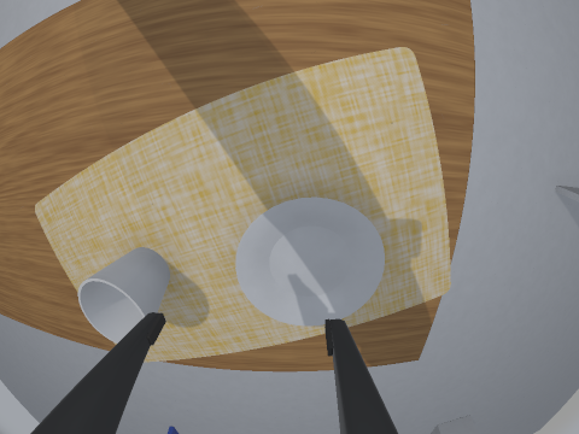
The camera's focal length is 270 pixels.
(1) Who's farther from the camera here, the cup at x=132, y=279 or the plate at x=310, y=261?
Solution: plate
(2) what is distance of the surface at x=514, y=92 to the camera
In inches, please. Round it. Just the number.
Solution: 29
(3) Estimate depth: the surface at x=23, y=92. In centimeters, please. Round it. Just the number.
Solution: 22
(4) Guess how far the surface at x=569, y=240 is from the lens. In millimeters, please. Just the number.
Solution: 976
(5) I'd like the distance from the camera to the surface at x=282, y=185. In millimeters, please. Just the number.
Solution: 267
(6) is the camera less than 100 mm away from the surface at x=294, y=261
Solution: no
